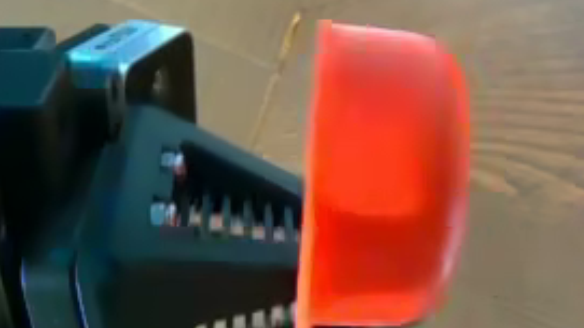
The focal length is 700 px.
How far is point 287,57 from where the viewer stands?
929 millimetres

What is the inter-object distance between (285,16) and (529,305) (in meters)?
0.614

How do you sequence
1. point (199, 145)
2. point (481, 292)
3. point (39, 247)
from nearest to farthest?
point (39, 247) → point (199, 145) → point (481, 292)

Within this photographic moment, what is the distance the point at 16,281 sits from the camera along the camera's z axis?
12.7 cm

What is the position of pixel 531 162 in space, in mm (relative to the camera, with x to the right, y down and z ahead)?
(155, 0, 452)

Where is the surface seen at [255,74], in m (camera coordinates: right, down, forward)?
(-0.048, -0.116, 0.927)

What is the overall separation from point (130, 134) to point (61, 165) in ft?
0.073

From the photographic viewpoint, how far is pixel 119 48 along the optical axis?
0.175 m

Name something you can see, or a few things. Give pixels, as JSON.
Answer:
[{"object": "red scoop", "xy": [384, 169]}]

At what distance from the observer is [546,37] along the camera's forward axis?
485mm

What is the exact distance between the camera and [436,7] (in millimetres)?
633

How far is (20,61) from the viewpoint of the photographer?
0.465 feet

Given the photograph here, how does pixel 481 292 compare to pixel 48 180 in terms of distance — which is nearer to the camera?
pixel 48 180

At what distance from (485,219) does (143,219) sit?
0.373m

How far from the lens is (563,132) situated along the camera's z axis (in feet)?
1.433

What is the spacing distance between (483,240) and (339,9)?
44.1cm

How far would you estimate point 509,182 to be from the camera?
1.522 ft

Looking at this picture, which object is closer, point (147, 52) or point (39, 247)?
point (39, 247)
